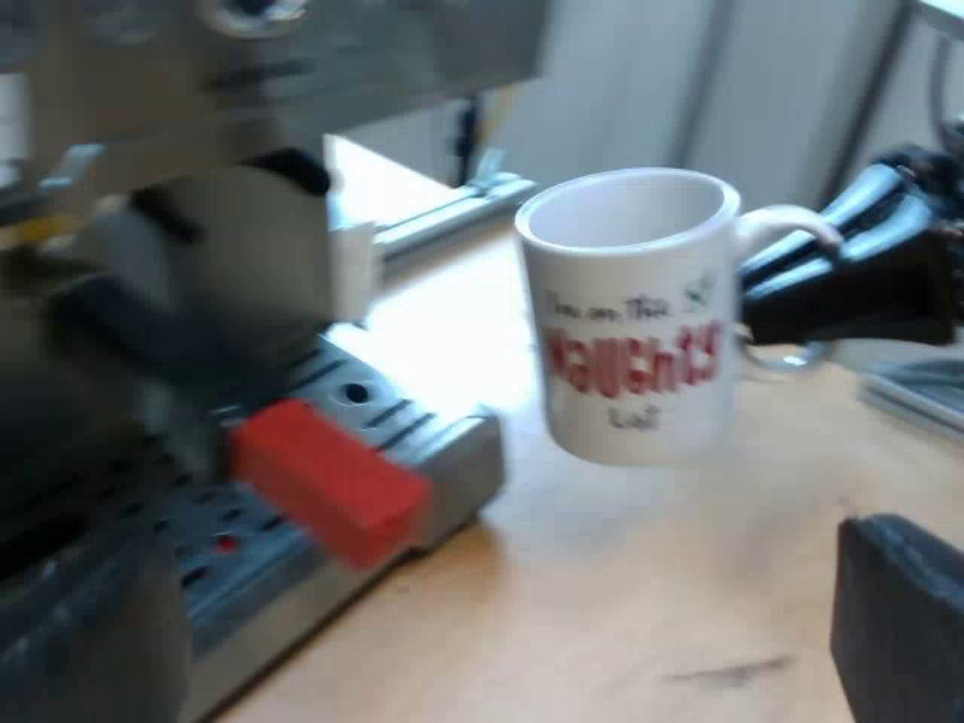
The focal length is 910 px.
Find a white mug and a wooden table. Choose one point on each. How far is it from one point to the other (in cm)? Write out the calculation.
White mug: at (633, 315), depth ≈ 32.4 cm
Wooden table: at (648, 588), depth ≈ 45.9 cm
Offset across the image ≈ 13.0 cm
Depth offset = 45.9 - 32.4 = 13.5 cm
Straight-line distance = sqrt(offset across the image^2 + depth offset^2) = sqrt(13.0^2 + 13.5^2) = 18.7 cm
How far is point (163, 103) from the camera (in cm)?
23.6
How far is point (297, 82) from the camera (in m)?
0.270
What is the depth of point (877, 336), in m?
0.347
